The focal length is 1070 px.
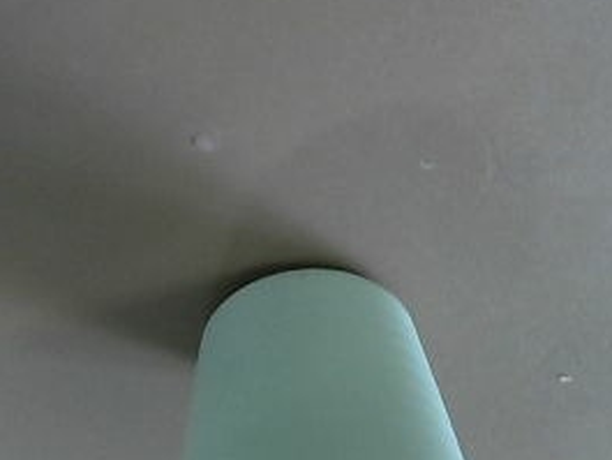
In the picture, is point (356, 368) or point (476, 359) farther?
point (476, 359)

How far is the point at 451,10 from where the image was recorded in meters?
0.22

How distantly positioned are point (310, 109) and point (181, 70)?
31 mm

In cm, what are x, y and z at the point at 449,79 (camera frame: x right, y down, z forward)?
(3.2, -3.3, 23.6)

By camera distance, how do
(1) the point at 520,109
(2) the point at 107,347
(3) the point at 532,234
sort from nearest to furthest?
(1) the point at 520,109
(3) the point at 532,234
(2) the point at 107,347

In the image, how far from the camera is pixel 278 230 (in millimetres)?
267

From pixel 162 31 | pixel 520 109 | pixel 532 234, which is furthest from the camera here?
pixel 532 234

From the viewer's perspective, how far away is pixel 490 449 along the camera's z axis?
341mm

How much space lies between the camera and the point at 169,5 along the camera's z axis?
0.22 meters

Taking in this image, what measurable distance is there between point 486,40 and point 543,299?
9.0cm

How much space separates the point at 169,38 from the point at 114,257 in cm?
6.9

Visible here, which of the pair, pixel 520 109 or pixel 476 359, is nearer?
pixel 520 109

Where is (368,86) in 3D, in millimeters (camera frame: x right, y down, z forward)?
(14, -32, 236)

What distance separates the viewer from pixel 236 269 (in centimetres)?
27.6

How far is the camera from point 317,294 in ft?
0.88

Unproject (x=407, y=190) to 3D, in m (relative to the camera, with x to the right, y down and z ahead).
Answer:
(0.025, -0.010, 0.259)

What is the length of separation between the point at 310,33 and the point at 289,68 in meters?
0.01

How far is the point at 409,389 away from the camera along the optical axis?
250 millimetres

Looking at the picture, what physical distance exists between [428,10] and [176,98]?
5.9cm

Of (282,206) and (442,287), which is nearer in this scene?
(282,206)

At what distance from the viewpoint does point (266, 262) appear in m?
0.27

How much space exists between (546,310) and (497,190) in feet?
0.16

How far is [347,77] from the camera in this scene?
0.23 metres
